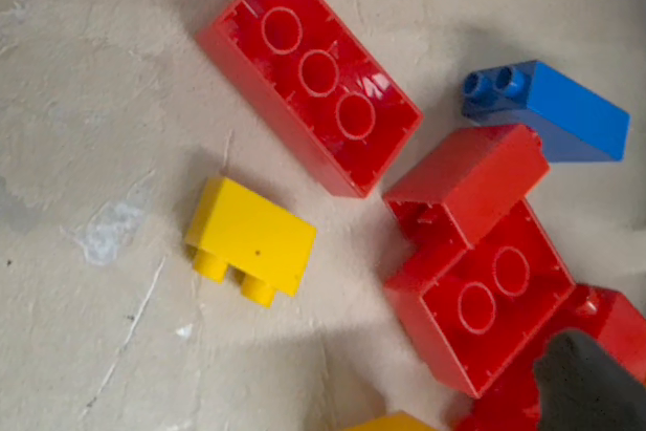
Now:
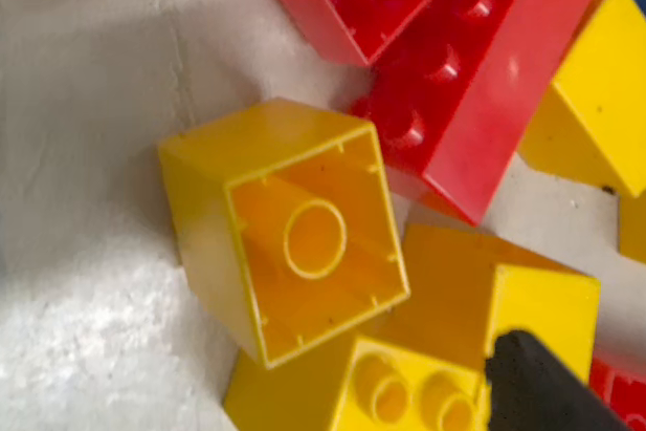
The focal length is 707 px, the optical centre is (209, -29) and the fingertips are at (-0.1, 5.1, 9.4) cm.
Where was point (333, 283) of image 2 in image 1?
out of view
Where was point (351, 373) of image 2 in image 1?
out of view
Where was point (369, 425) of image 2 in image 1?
out of view
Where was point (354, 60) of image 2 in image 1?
[465, 389]
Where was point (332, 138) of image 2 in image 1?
out of view
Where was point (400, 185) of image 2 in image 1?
out of view
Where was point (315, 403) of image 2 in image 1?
out of view
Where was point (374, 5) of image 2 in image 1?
[480, 345]
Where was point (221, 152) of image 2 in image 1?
out of view
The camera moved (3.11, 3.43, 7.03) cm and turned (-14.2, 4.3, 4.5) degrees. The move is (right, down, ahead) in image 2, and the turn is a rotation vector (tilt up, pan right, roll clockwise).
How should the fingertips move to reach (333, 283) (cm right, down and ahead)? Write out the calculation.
Match in image 1: out of view, so can't triangulate
Estimated depth ≈ 13.3 cm
Right of the camera ≈ 2.3 cm
Down from the camera ≈ 5.5 cm
From the fingertips = (right, down, depth) - fingertips = (2.3, 5.5, 13.3) - (-0.1, 5.1, 9.4) = (2.4, 0.4, 3.9) cm
If I closed now, would that point be between the fingertips? no
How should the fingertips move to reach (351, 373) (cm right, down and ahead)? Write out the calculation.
Match in image 1: out of view, so can't triangulate
Estimated depth ≈ 13.2 cm
Right of the camera ≈ 2.7 cm
Down from the camera ≈ 7.0 cm
From the fingertips = (right, down, depth) - fingertips = (2.7, 7.0, 13.2) - (-0.1, 5.1, 9.4) = (2.8, 1.9, 3.8) cm
If I closed now, would that point be between the fingertips? no
